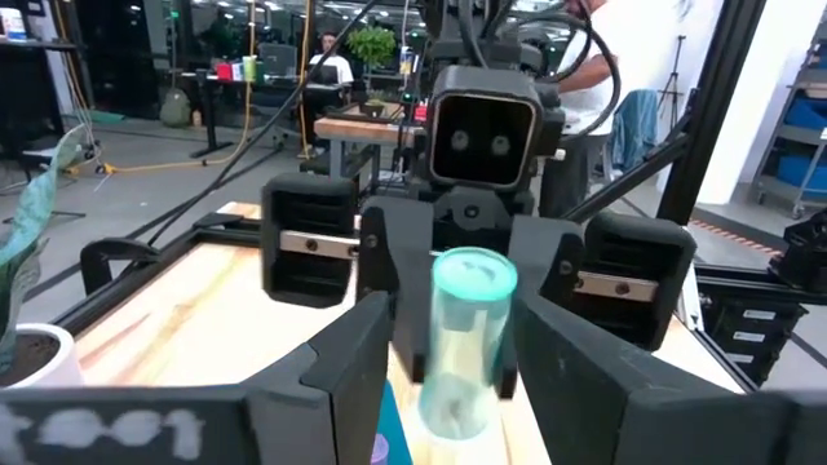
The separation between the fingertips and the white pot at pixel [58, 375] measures 35.2 cm.
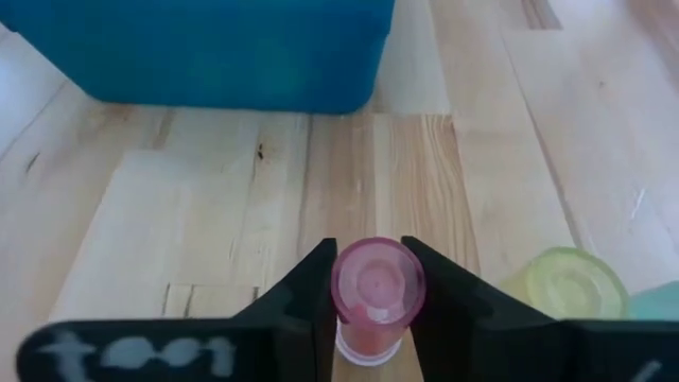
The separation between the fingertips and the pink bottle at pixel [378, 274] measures 2.5 cm.
